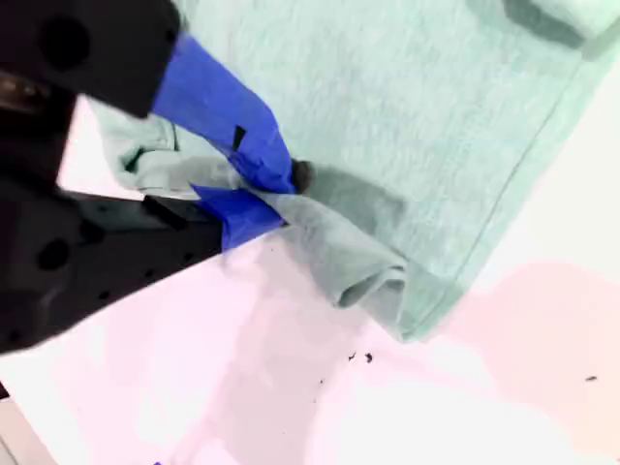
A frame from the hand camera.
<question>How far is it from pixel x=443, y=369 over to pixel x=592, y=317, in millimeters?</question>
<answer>I'd say 40 mm.</answer>
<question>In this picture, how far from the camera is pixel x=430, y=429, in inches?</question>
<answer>Roughly 4.4 in.</answer>
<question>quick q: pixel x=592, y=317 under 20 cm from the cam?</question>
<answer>yes</answer>
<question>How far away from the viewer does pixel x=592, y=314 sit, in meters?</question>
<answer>The camera is 0.081 m from pixel x=592, y=314.</answer>
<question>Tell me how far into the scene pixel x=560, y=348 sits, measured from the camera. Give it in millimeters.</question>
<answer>I'd estimate 86 mm.</answer>
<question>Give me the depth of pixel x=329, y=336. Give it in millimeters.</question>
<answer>That's 134 mm.</answer>
